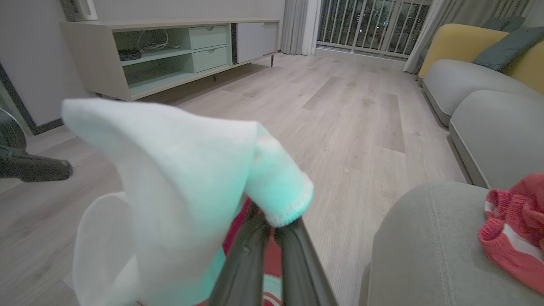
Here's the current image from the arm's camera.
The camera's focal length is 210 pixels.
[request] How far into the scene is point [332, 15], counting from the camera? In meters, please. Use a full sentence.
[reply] In this image, the depth of point [332, 15] is roughly 3.71 m.
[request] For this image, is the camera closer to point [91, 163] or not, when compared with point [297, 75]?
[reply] Yes
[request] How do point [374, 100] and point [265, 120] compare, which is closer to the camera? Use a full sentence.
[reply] In this photo, of point [374, 100] and point [265, 120], the one closer to the camera is point [265, 120].
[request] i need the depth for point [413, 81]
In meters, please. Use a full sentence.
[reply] From the look of it, point [413, 81] is 2.75 m from the camera.
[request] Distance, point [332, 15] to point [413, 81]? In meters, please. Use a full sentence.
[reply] The estimated distance from point [413, 81] to point [332, 15] is 1.95 m.
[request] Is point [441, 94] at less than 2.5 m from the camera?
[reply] Yes
